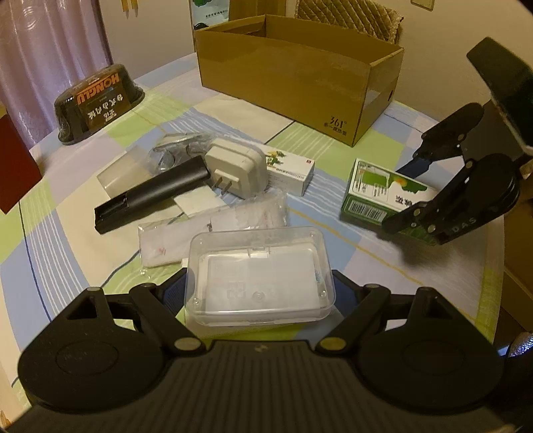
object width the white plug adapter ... 6.6cm.
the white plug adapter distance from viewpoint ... 23.2cm.
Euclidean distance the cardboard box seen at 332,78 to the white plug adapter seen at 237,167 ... 17.7cm.
